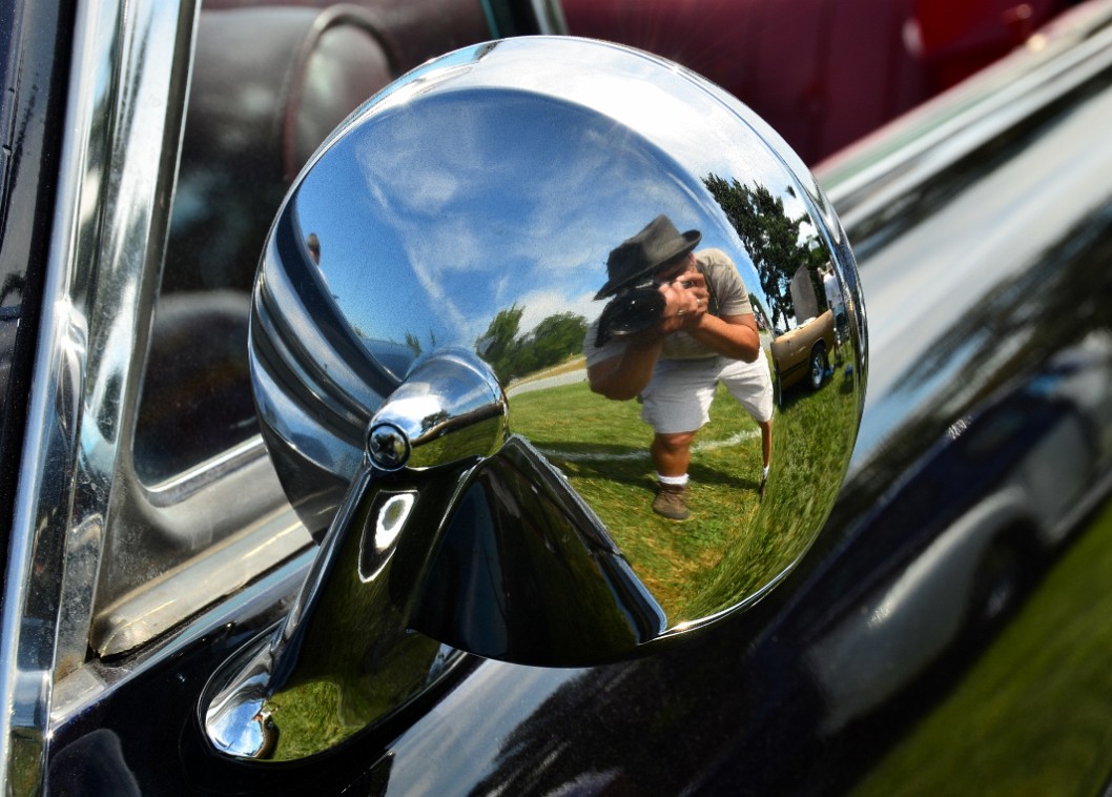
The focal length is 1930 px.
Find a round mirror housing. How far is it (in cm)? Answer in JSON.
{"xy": [562, 345], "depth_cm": 36.1}
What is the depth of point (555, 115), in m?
0.364
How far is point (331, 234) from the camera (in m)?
0.372
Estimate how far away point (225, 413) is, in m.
0.491
